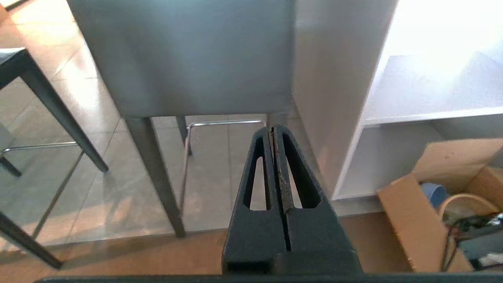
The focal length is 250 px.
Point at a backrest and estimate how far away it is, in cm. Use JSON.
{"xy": [193, 56], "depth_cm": 45.0}
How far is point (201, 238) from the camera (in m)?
0.882
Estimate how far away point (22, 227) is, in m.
0.923
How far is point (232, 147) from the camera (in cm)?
119.8
